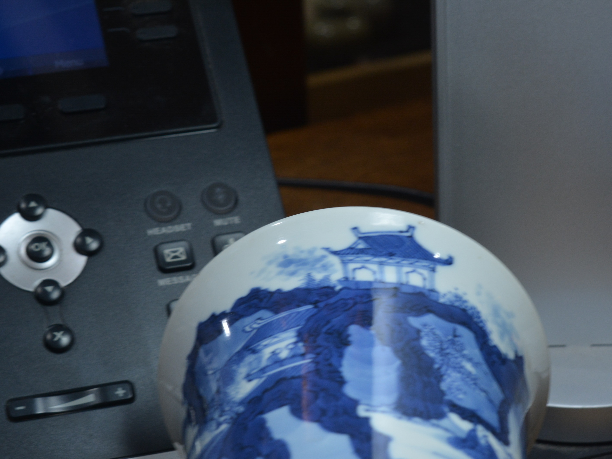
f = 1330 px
In this image, is the volume rocker bar over 90 centimeters away from the camera? No.
In this image, is the silver circular navigation ring over 19 centimeters away from the camera? Yes.
In this image, is the surface at (x=110, y=418) over 80 centimeters away from the camera? No.
In this image, is the surface at (x=105, y=122) over 32 centimeters away from the camera? Yes.
